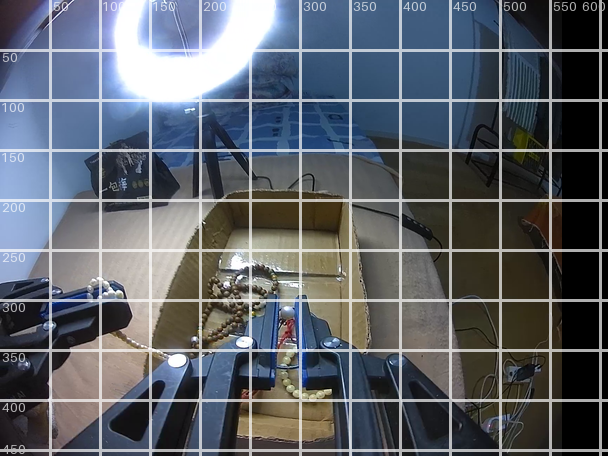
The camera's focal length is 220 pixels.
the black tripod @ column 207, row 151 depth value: 301 mm
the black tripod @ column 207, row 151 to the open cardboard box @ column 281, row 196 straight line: 143 mm
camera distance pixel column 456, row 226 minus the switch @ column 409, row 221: 435 mm
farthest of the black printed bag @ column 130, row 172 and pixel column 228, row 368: the black printed bag @ column 130, row 172
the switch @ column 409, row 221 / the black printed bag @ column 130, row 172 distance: 552 mm
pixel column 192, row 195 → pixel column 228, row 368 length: 413 mm
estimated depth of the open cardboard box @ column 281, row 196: 281 mm
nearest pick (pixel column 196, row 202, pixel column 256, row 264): pixel column 256, row 264
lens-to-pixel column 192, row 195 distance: 413 mm
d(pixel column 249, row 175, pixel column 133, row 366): 395 mm
